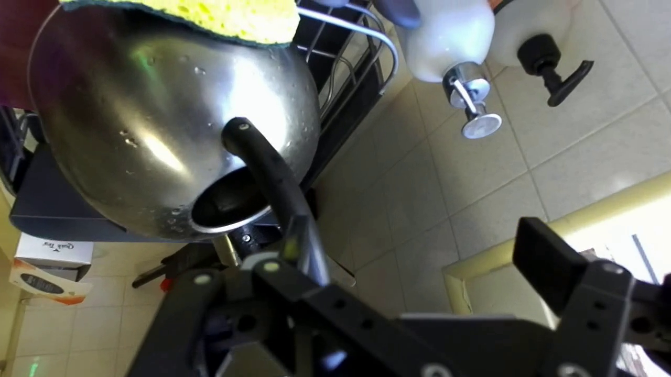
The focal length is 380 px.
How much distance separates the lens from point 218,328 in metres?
0.106

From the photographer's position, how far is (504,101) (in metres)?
0.381

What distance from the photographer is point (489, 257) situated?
38.1cm

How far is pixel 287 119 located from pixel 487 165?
0.240 metres

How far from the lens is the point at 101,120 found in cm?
20.1

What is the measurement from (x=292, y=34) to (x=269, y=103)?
41 mm

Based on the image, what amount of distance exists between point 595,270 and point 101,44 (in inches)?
9.20

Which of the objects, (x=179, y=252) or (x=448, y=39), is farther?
(x=179, y=252)

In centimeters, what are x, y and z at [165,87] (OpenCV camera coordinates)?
(-8.9, -5.3, 19.9)

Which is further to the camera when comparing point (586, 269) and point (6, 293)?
point (6, 293)

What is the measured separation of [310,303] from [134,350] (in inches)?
46.02

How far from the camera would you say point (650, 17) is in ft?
0.895

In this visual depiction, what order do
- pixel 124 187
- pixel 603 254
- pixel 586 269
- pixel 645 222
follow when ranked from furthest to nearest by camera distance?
pixel 603 254 > pixel 645 222 > pixel 124 187 > pixel 586 269

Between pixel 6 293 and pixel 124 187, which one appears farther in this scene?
pixel 6 293

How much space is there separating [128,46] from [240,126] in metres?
0.066

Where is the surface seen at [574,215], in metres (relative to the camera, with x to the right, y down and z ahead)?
(0.190, 0.021, 0.310)

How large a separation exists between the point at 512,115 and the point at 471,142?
55 millimetres

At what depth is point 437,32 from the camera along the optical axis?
0.945ft

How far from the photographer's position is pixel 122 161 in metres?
0.207

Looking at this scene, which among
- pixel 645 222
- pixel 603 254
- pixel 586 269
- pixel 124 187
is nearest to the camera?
pixel 586 269

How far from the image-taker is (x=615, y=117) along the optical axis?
28.9 cm

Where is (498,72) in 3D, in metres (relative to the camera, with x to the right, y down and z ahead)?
(0.162, -0.119, 0.389)

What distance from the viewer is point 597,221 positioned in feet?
0.977
